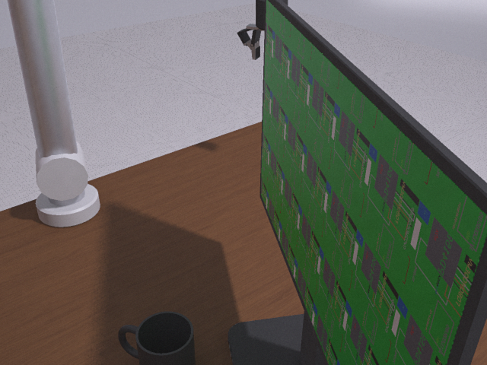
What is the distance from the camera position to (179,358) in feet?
2.09

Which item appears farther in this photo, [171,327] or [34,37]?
[34,37]

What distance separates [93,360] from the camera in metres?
0.72

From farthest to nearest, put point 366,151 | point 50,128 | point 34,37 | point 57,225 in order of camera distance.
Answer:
point 57,225 > point 50,128 > point 34,37 > point 366,151

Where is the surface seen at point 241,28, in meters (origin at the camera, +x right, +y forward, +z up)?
(-0.020, 5.396, 1.603)

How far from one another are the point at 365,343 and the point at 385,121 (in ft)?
0.63

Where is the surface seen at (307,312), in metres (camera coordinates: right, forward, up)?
(0.075, 0.607, -0.152)

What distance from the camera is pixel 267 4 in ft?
2.19

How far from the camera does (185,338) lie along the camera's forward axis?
697 millimetres

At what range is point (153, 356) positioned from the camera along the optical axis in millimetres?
627

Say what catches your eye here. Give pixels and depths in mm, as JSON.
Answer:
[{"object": "mug", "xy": [161, 340], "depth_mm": 708}]

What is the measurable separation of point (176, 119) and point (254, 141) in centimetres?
223.3

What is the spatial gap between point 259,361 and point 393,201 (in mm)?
426

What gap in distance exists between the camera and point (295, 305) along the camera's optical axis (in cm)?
81.0

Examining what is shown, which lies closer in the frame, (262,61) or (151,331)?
(151,331)

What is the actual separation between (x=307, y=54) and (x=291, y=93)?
0.255ft

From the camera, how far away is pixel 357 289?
0.44m

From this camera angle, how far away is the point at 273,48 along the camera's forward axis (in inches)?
25.84
